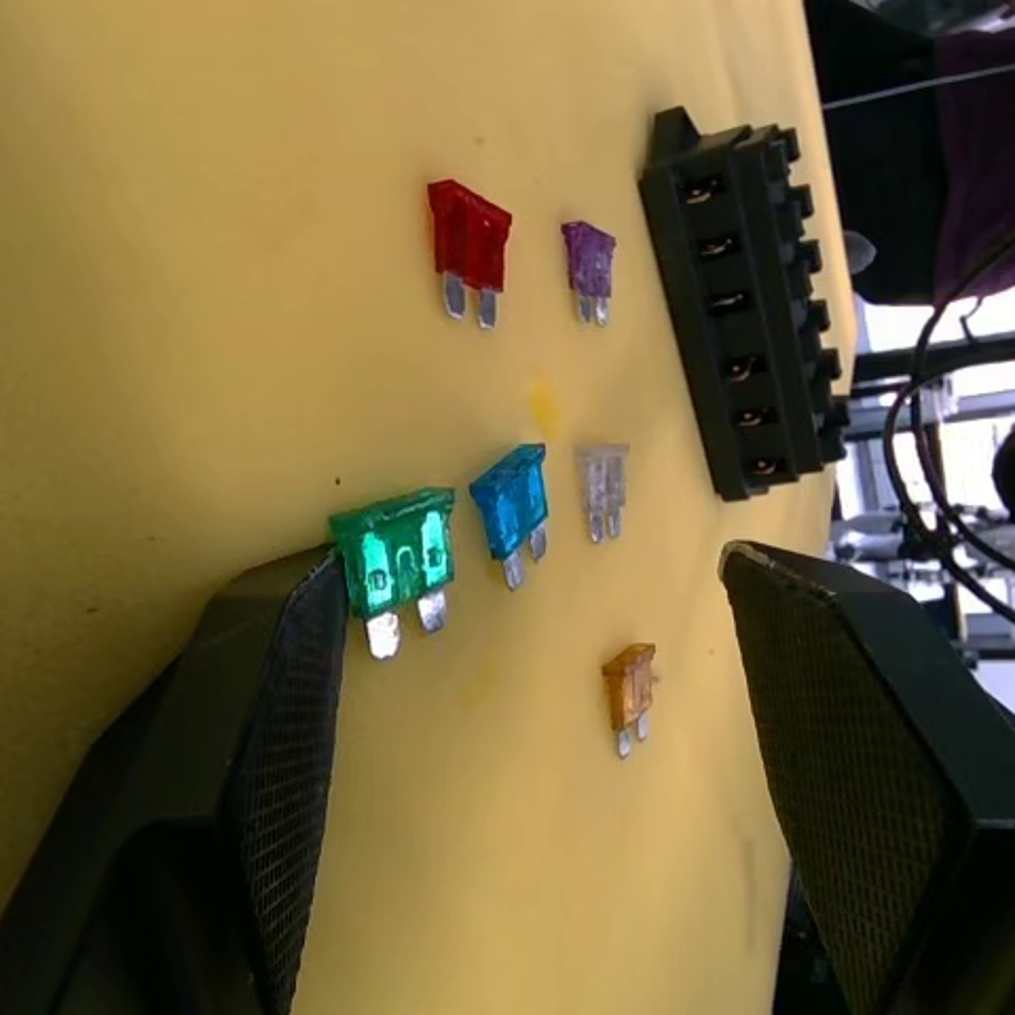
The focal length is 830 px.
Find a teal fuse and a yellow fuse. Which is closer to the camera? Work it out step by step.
Teal fuse: pixel (508, 491), depth ≈ 12.3 cm
Yellow fuse: pixel (631, 677), depth ≈ 15.5 cm
Depths: 12.3 < 15.5
Closer: teal fuse
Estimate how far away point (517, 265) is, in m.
0.140
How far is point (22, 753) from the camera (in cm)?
6.6
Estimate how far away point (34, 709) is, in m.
0.067
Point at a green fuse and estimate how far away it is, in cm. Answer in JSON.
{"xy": [390, 540], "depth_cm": 9.7}
